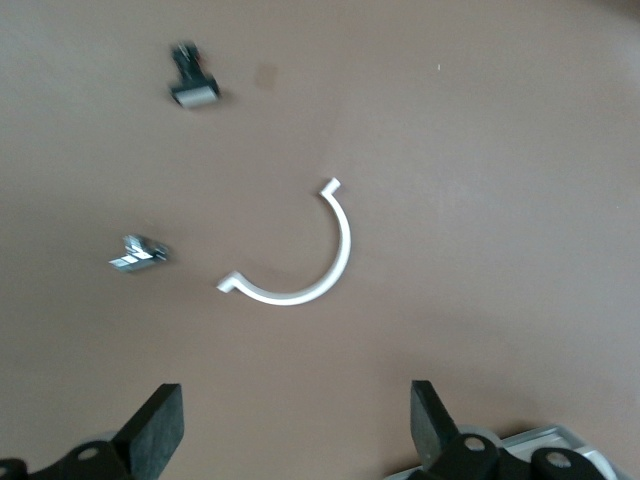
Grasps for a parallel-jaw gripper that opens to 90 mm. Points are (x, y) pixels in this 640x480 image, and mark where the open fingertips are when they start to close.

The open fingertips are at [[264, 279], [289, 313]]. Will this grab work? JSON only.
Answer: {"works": false, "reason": "off_balance"}

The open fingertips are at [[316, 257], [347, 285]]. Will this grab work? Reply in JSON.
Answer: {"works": true}

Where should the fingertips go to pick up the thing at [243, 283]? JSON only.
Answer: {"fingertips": [[315, 272], [332, 289]]}

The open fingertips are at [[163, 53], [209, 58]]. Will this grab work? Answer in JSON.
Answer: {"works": true}

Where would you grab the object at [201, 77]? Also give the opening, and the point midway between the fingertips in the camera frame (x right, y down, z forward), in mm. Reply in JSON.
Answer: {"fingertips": [[166, 97], [222, 76]], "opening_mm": 68, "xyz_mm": [-148, -182, 445]}

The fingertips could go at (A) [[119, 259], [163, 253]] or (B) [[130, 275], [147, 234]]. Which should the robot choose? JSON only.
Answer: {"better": "B", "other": "too_narrow"}

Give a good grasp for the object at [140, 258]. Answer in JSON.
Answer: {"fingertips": [[105, 262], [176, 250]]}

